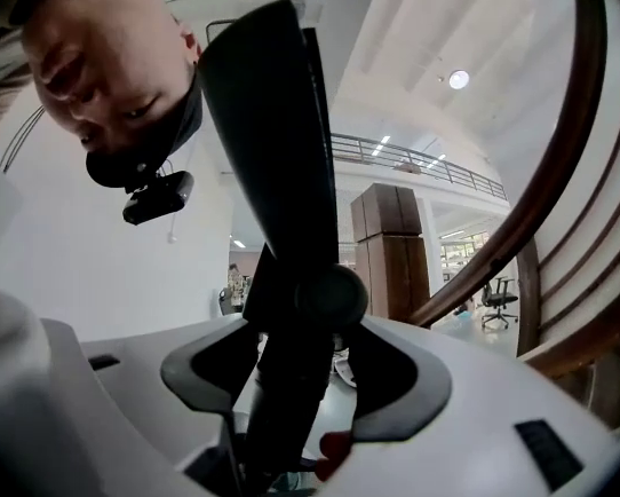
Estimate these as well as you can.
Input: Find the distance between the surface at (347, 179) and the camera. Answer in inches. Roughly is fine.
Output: 104 inches
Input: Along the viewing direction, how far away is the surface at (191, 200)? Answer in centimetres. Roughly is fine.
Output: 160 centimetres
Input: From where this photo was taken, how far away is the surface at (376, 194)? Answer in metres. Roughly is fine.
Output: 0.44 metres
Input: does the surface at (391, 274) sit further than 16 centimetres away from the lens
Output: yes
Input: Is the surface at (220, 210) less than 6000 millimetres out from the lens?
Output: yes
